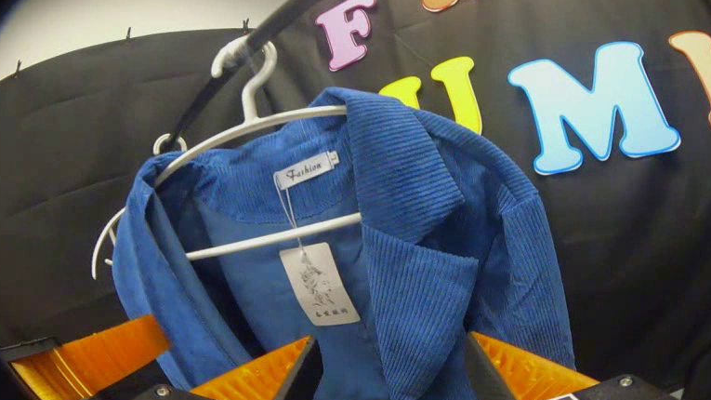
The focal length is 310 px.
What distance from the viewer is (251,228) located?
0.809ft

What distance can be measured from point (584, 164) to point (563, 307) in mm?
482

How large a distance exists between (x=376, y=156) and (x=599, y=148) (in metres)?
0.607

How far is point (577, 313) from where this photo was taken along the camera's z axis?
54.3 centimetres

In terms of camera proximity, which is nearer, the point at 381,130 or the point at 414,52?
the point at 381,130

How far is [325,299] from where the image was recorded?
0.249 m

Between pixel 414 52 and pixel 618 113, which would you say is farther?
pixel 414 52

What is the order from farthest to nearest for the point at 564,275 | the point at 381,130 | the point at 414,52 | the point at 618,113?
the point at 414,52
the point at 564,275
the point at 618,113
the point at 381,130

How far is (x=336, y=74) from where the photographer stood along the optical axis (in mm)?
1025

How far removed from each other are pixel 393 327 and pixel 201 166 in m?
0.222

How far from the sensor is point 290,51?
1117mm

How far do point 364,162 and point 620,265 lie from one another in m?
0.688

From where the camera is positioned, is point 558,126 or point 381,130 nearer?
point 381,130

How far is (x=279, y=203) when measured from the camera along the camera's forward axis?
24.3 centimetres

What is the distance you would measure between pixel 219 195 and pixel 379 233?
150 millimetres

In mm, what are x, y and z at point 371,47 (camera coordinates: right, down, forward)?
(39, -599, 910)

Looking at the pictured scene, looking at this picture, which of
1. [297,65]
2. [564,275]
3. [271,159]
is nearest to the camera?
[271,159]

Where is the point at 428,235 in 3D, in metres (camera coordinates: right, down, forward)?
(0.047, 0.026, 0.185)

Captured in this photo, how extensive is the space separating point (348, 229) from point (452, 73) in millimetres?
712

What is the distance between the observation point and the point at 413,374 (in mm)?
193

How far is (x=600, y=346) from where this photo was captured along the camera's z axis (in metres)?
0.493

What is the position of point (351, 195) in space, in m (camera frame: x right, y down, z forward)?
(-0.003, -0.004, 0.232)

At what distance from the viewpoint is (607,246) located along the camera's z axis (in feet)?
1.600
